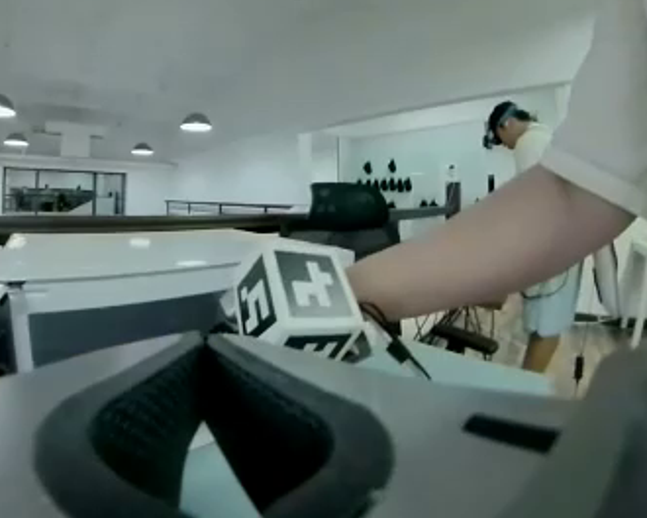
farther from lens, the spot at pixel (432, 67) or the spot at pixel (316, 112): the spot at pixel (316, 112)
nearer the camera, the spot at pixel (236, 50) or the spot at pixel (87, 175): the spot at pixel (236, 50)
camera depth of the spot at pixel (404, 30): 3.02 metres
